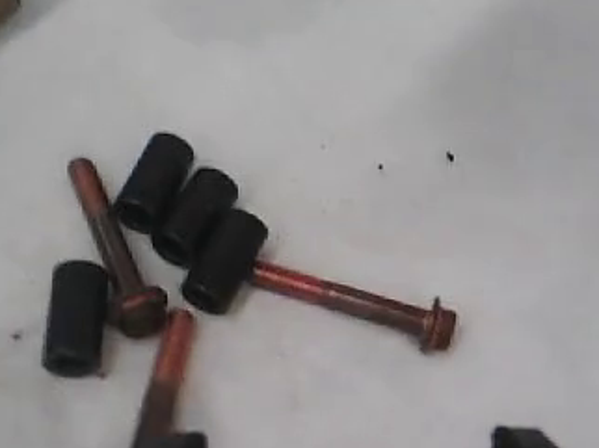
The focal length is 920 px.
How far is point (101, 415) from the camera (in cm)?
28.9
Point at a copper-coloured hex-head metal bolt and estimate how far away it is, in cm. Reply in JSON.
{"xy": [138, 311], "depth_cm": 29.8}
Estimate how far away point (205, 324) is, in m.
0.310
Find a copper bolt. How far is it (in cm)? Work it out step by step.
Location: (432, 326)
Endpoints: (262, 260), (453, 333)
Size in pixels = sqrt((453 - 262)**2 + (333 - 260)**2) = 204 px
True size ~ 7.0 cm
Distance = focal length * true size / size in pixels = 920 * 7.0 / 204 = 31.6 cm
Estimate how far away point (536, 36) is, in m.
0.408
